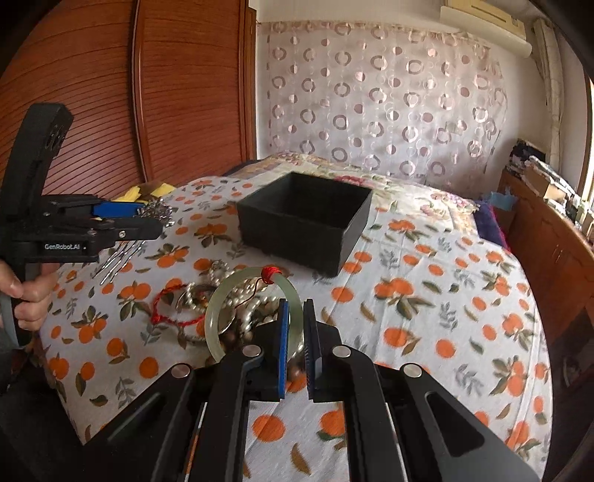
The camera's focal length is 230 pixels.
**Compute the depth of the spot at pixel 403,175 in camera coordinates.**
1.88 m

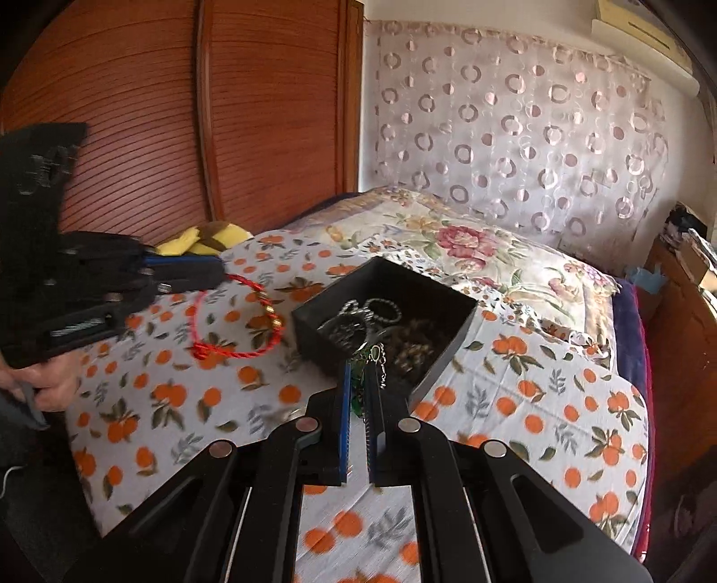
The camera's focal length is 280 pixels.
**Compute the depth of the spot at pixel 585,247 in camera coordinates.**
1.46 m

